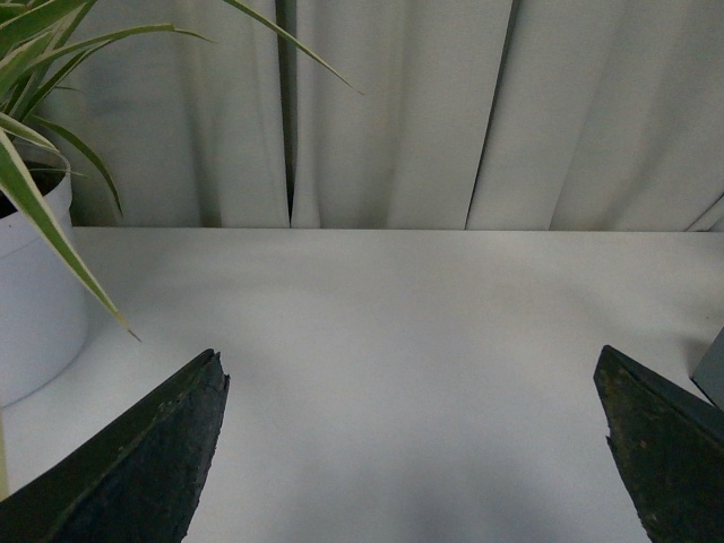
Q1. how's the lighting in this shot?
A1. it's soft and a bit dim, with a gentle sheen on the white surface.

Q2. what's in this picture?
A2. a plain white surface with a green leafy plant in a white pot on the left, pale curtains behind it, part of a grey object at the right edge, and two dark gripper fingers in front.

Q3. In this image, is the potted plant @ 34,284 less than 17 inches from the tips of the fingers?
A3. yes

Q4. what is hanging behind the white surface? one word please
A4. curtains

